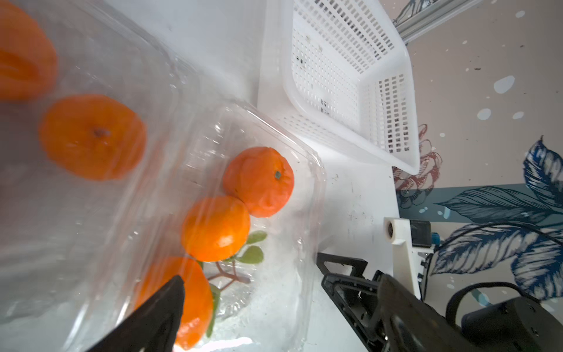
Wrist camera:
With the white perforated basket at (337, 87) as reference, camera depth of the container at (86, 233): closer.
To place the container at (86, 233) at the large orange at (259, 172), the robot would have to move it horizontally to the right in the image.
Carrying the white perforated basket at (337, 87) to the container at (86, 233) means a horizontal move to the left in the frame.
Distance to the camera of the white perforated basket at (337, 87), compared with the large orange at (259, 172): farther.
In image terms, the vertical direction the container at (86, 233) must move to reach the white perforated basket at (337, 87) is up.
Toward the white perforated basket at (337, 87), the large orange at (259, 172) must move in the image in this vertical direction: up.
